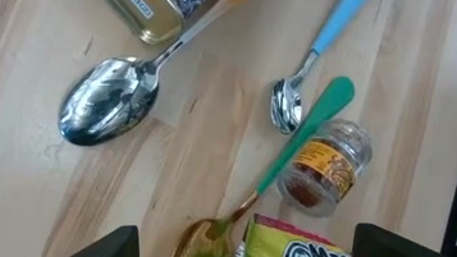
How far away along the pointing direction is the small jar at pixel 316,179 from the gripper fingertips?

12.6 cm ahead.

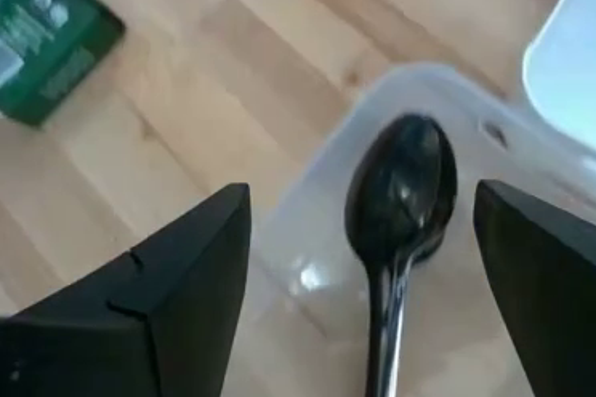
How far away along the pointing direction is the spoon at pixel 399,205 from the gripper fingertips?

9.1 cm ahead.

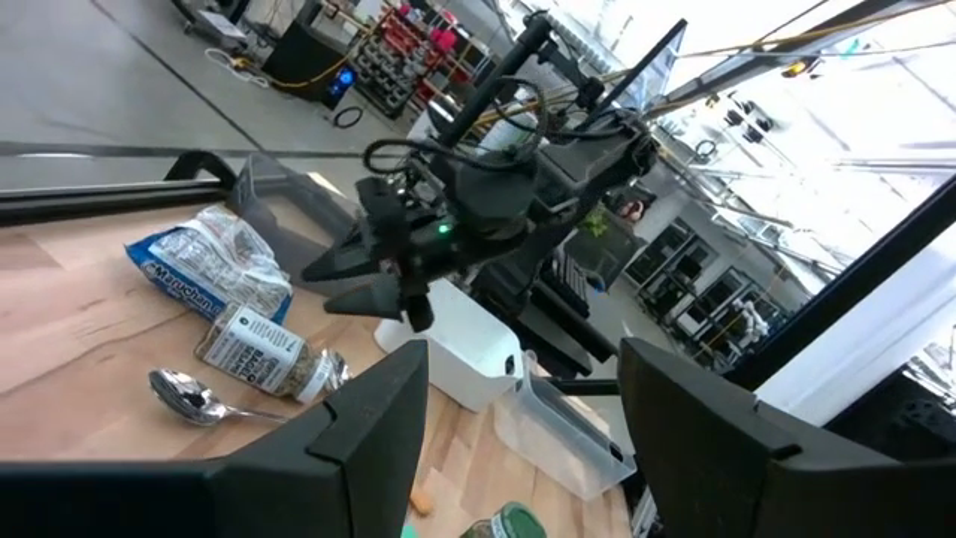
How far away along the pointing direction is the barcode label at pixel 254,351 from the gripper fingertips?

26.4 cm ahead.

